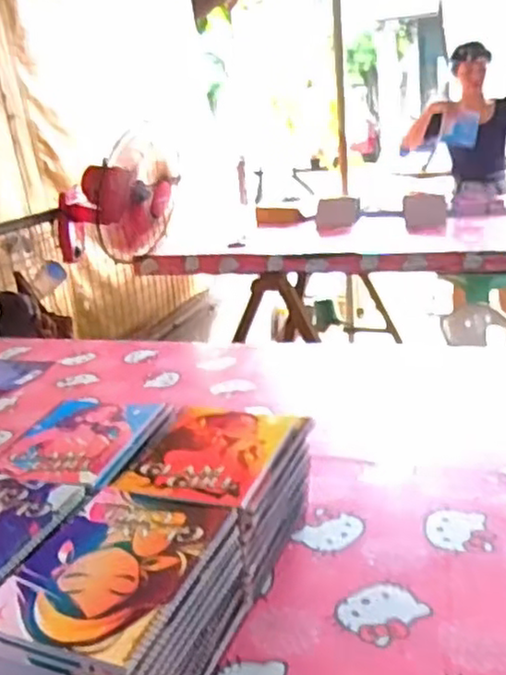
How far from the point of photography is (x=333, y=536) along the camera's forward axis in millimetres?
791

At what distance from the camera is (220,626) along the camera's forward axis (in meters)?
0.628

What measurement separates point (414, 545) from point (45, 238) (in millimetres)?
1697

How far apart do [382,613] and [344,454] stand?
30.2cm

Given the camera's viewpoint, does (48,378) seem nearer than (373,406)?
No

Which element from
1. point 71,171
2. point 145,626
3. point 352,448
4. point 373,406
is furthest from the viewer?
point 71,171

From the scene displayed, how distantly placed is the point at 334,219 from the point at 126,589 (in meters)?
2.340

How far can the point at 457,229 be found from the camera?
2.702 m

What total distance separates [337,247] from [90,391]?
165.2cm

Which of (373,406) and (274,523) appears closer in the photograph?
(274,523)

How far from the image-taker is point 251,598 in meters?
0.682

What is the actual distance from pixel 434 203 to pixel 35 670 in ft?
7.534

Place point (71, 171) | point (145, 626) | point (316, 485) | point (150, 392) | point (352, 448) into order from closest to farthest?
point (145, 626), point (316, 485), point (352, 448), point (150, 392), point (71, 171)

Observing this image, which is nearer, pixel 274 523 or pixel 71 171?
pixel 274 523

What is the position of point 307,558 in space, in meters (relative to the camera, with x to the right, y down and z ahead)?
(0.060, 0.244, 0.760)

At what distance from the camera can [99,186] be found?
190.5 centimetres

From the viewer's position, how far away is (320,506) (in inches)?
33.07

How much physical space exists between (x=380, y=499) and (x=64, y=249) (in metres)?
1.600

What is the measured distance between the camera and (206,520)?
0.628 meters

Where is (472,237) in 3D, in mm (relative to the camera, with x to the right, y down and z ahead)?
(833, -380, 2613)

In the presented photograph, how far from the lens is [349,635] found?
2.118ft

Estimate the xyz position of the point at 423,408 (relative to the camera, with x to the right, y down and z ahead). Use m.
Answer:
(0.272, 0.113, 1.103)

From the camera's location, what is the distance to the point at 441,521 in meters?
0.801
